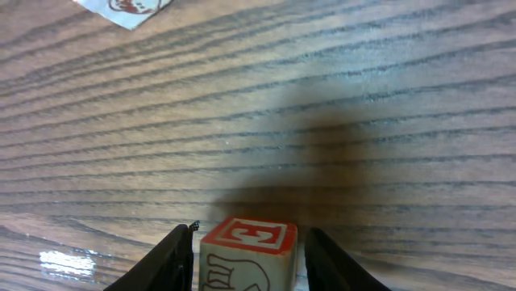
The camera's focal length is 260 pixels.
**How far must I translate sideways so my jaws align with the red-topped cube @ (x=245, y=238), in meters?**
Left: 0.003 m

